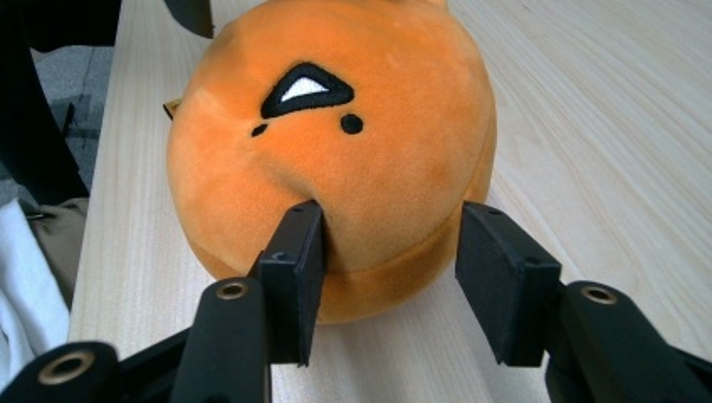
(1) Say the depth of the spot at (x=482, y=88).
Solution: I'd estimate 0.108 m.
(2) Give the depth of the spot at (x=534, y=361) relative to the camera.
Solution: Close to 0.075 m.
(3) What's the length of the vector from the spot at (x=387, y=141) to the spot at (x=177, y=98)?
Solution: Estimated: 0.217 m.
(4) depth of the spot at (x=246, y=286)
Solution: 0.065 m.
(5) The spot at (x=214, y=133) — depth?
Solution: Depth: 0.091 m.
(6) What depth does the camera see the spot at (x=324, y=378) at?
Solution: The spot at (x=324, y=378) sits about 0.145 m away.
(7) The spot at (x=387, y=141) is how far from the camera?
Solution: It's 0.085 m away.
(8) How far does the spot at (x=177, y=98) lie from the point of view of this shot?
Solution: Its depth is about 0.249 m.
